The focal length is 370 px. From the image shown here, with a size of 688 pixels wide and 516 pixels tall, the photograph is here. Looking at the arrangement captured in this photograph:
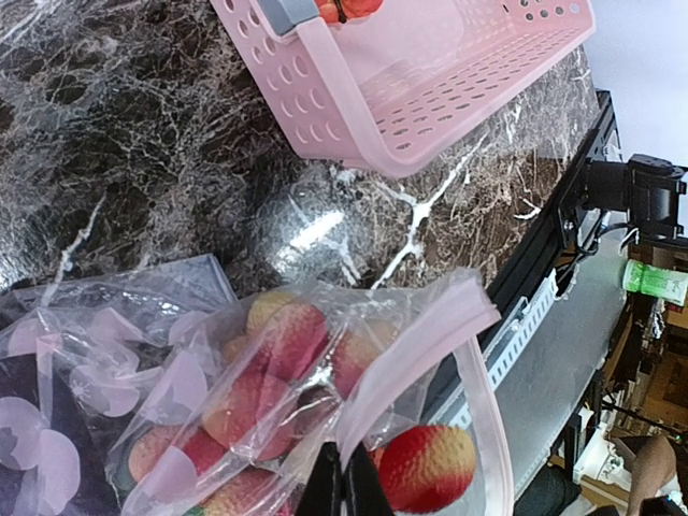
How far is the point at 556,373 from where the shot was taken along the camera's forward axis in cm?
47.1

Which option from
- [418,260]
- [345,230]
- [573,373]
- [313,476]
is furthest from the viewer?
[573,373]

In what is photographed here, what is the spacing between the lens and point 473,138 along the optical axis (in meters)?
0.27

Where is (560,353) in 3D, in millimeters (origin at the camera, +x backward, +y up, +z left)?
(-461, -137, -331)

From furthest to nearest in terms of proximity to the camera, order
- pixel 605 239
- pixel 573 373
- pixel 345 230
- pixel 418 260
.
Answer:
pixel 573 373 > pixel 605 239 > pixel 418 260 > pixel 345 230

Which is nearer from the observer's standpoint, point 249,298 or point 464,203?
point 249,298

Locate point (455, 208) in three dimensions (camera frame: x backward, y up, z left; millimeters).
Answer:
(-271, 39, -92)

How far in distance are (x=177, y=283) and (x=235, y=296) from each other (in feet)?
0.11

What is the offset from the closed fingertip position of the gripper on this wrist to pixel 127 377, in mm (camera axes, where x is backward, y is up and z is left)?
(-57, -2, 100)

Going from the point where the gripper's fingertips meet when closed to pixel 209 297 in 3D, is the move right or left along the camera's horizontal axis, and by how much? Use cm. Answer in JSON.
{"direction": "left", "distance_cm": 6.7}

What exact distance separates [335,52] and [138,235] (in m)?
0.12

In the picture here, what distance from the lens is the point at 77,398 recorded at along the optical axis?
0.449 feet

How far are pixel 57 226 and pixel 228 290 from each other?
93mm

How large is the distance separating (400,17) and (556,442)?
770 mm

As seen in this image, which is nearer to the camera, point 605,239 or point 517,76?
point 517,76

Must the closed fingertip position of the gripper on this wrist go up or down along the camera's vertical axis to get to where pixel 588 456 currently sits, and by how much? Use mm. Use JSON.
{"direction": "down", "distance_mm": 455}

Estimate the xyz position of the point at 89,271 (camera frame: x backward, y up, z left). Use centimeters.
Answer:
(-14.8, -0.6, 11.6)

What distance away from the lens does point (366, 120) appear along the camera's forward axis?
0.12 m

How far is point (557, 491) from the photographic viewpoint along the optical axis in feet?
2.30

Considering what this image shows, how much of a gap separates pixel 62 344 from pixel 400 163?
0.551ft

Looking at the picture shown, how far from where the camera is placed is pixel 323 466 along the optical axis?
7.7 cm

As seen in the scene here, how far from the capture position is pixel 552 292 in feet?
1.31

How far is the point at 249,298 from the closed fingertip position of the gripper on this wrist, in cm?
11.1

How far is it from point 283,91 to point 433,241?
159mm

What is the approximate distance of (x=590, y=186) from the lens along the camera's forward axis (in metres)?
0.37

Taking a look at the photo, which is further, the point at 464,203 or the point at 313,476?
the point at 464,203

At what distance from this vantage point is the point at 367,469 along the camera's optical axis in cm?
7.5
